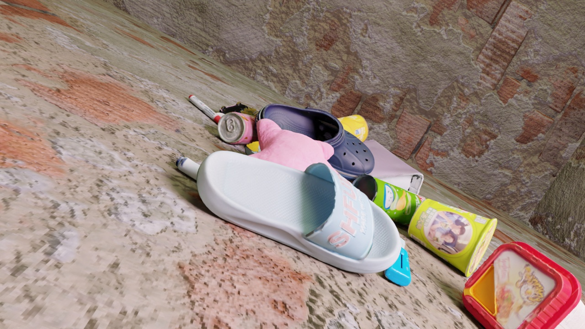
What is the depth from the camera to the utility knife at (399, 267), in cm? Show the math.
Opposite edges: (404, 240), (386, 278)
Physical size parallel to the image plane ≈ 6.1 cm
Apparent size = √((404 − 386)² + (278 − 240)²) = 42 px
Focal length ≈ 420 px
Distance = focal length × physical size / apparent size = 420 × 6.1 / 42 = 61.0 cm
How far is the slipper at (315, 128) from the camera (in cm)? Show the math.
Opposite edges: (265, 105), (370, 173)
Physical size parallel to the image plane ≈ 23.3 cm
Apparent size = √((370 − 265)² + (173 − 105)²) = 125 px
Distance = focal length × physical size / apparent size = 420 × 23.3 / 125 = 78.3 cm
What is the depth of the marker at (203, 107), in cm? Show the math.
Opposite edges: (188, 99), (220, 119)
Physical size parallel to the image plane ≈ 8.0 cm
Apparent size = √((220 − 188)² + (119 − 99)²) = 38 px
Distance = focal length × physical size / apparent size = 420 × 8.0 / 38 = 88.4 cm
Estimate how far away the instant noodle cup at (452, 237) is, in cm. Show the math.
Opposite edges: (413, 213), (486, 250)
Physical size parallel to the image plane ≈ 14.6 cm
Apparent size = √((486 − 413)² + (250 − 213)²) = 82 px
Distance = focal length × physical size / apparent size = 420 × 14.6 / 82 = 74.8 cm
